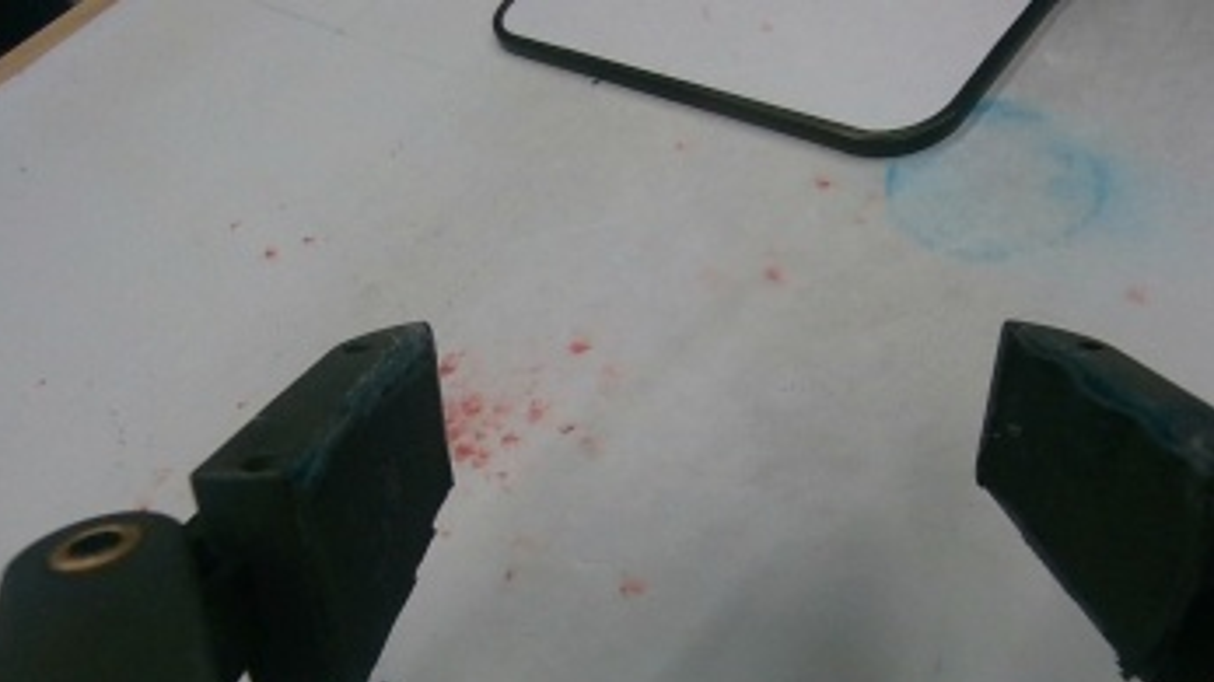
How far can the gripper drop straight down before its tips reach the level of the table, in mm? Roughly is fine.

40 mm

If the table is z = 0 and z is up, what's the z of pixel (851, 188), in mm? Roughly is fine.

0 mm

